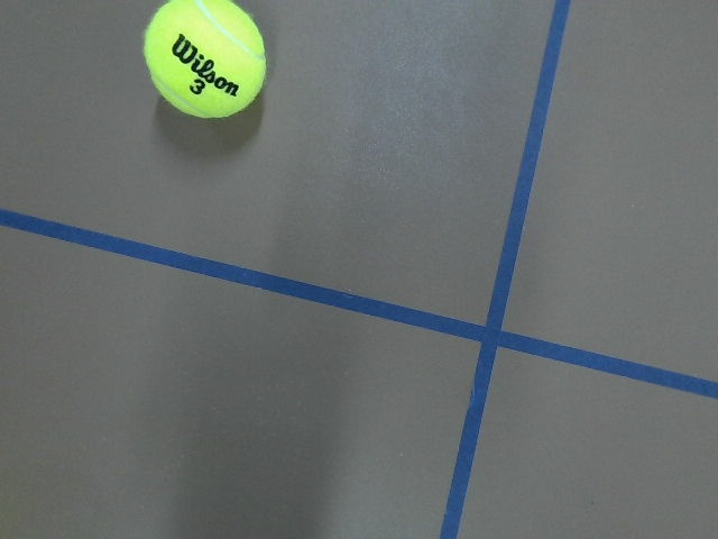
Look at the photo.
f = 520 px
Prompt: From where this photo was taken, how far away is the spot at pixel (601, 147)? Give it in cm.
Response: 34 cm.

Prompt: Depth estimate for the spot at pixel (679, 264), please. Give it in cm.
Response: 33 cm.

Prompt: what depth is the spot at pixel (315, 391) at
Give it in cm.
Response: 32 cm.

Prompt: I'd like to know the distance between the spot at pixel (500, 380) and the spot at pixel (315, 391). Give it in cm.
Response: 12 cm.

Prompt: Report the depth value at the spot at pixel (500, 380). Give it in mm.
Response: 323 mm.

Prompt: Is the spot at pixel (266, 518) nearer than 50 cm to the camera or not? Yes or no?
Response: Yes.

